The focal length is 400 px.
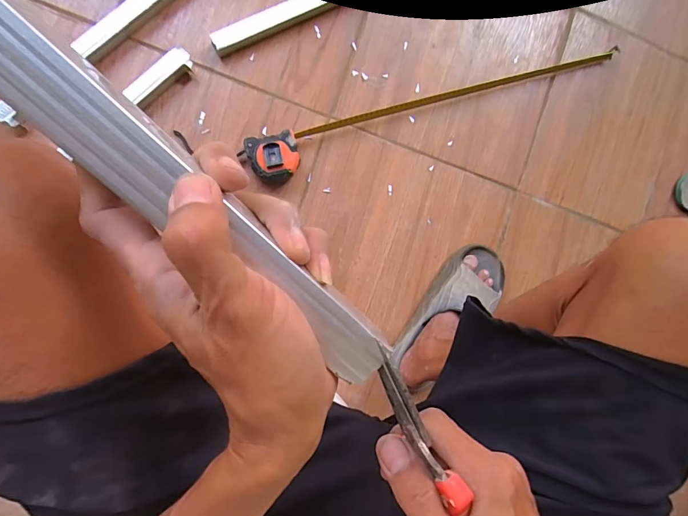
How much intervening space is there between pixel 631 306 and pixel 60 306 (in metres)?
0.368

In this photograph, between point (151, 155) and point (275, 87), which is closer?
point (151, 155)

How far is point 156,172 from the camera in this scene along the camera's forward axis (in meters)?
0.164

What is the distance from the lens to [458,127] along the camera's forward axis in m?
0.772

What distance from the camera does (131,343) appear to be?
0.237 m

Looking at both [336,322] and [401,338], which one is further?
[401,338]

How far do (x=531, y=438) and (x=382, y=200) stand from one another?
1.633 feet

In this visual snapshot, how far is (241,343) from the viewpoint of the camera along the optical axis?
0.526ft

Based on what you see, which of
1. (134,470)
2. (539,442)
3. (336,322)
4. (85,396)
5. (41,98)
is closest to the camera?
(41,98)

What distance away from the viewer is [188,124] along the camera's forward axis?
0.700 metres

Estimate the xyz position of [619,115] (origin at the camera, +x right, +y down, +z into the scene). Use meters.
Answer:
(0.574, -0.297, 0.821)

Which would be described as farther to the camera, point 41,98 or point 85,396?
point 85,396

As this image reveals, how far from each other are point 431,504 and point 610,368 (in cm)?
18.8

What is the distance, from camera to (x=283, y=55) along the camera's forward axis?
28.31 inches

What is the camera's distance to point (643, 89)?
826mm

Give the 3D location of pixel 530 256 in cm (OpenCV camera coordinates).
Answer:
(37.7, -0.4, 79.8)

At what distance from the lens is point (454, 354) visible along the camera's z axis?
0.499 m

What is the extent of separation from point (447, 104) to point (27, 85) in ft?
2.411

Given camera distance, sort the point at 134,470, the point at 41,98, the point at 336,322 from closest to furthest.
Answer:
1. the point at 41,98
2. the point at 336,322
3. the point at 134,470

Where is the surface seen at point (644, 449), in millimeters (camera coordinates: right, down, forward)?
(217, 138, 285)

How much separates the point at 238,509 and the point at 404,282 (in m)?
0.596

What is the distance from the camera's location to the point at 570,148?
0.806m

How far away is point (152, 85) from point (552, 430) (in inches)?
28.78
